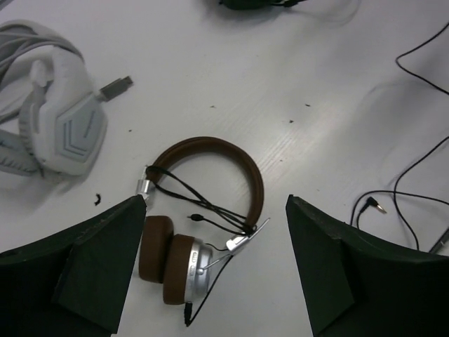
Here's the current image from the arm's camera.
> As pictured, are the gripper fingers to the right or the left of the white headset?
right
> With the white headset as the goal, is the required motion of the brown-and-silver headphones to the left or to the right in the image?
left
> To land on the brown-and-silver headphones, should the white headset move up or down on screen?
down
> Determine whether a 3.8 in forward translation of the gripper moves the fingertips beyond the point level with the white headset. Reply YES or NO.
NO.
